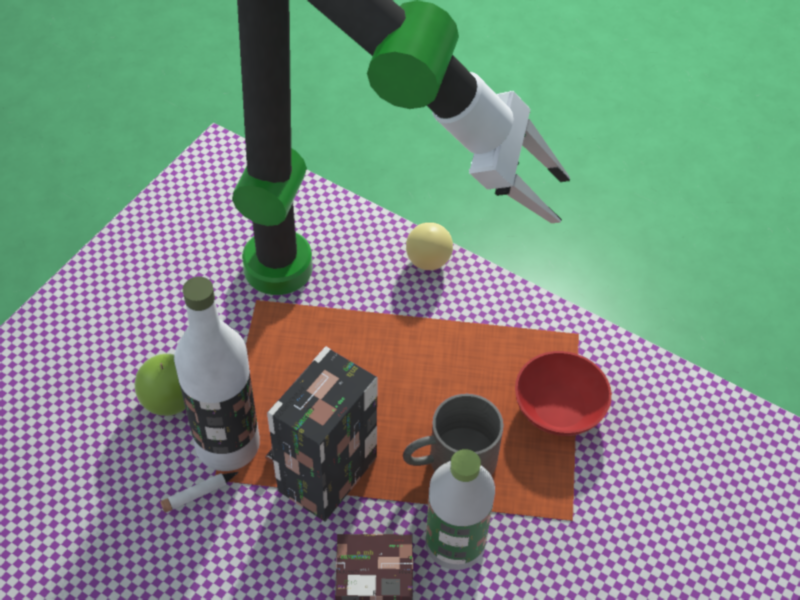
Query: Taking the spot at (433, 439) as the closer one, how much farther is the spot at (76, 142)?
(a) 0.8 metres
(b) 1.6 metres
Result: b
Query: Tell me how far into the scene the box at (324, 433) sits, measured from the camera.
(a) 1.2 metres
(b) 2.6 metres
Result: a
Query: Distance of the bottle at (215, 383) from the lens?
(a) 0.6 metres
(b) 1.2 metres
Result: b
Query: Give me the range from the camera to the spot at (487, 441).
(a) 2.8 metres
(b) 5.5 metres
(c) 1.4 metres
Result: c
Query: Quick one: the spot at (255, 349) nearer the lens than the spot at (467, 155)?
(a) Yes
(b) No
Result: a
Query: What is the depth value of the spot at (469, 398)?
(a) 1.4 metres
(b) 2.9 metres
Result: a
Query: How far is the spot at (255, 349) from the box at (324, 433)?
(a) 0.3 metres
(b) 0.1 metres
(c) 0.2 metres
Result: a
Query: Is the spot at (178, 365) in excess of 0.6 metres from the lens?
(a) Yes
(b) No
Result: a
